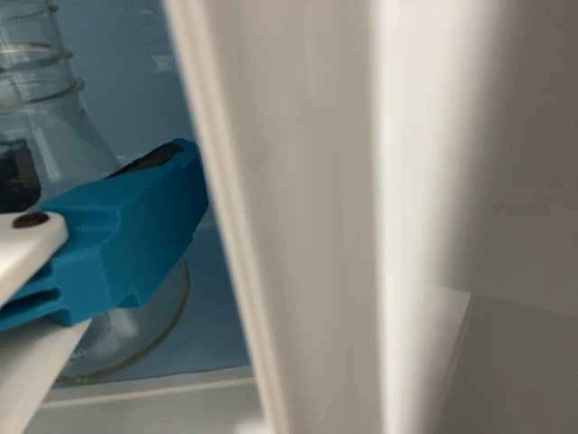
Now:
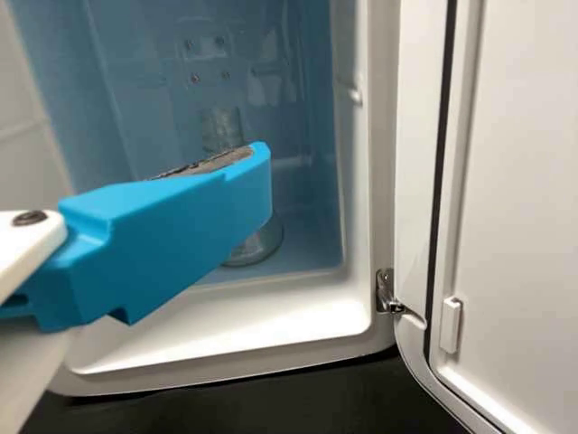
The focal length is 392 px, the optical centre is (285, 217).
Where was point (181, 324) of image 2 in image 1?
out of view
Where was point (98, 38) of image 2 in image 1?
out of view
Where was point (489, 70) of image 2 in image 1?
out of view
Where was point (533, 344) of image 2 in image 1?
out of view
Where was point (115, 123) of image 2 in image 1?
out of view
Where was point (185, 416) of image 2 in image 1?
out of view
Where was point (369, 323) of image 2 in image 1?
out of view
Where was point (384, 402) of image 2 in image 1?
out of view
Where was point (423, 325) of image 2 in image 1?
out of view
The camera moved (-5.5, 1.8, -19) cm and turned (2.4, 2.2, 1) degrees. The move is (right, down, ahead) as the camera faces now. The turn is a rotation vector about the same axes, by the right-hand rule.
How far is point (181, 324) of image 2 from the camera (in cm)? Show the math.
Same point in image 1: out of view, so can't triangulate
Depth ≈ 30.6 cm
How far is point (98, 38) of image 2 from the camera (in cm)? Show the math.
Same point in image 1: out of view, so can't triangulate
Depth ≈ 36.3 cm
